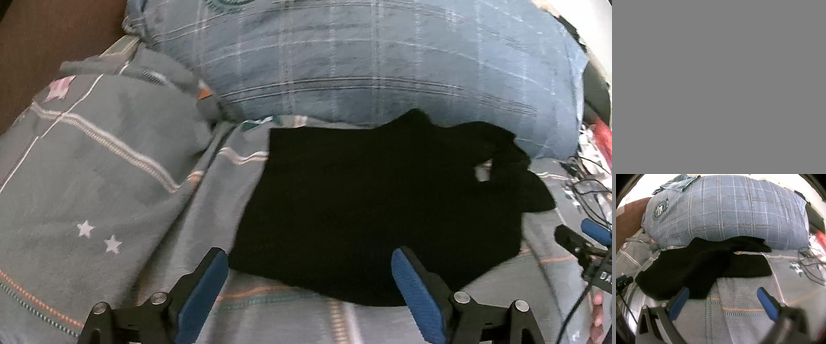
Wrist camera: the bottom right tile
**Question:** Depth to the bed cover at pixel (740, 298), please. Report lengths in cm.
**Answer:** 16.2cm

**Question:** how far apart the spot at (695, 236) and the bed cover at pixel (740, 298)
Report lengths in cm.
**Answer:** 35.3cm

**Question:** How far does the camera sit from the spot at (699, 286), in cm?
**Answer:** 17.5cm

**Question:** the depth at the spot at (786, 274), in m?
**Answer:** 0.201m

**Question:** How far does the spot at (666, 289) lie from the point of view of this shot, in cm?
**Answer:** 16.1cm

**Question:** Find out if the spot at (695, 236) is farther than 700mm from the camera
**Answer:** No

